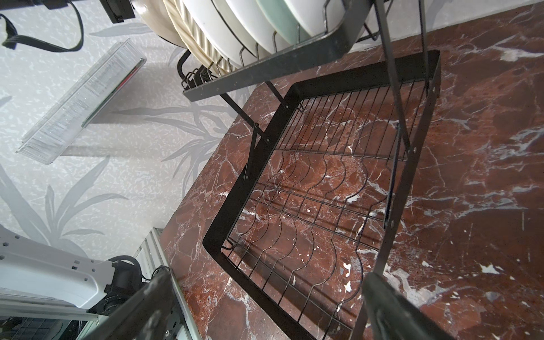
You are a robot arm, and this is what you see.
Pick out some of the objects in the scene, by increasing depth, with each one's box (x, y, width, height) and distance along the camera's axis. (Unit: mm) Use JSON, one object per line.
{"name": "white plate", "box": [256, 0, 54, 45], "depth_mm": 126}
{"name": "white plate", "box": [226, 0, 65, 54], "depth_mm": 136}
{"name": "white plate", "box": [212, 0, 57, 59], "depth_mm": 149}
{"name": "white plate", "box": [177, 0, 79, 67], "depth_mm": 156}
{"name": "white plate", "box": [163, 0, 70, 74], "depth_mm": 216}
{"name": "black metal dish rack", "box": [178, 0, 263, 339], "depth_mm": 350}
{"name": "clear plastic wall holder", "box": [16, 39, 130, 126], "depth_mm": 457}

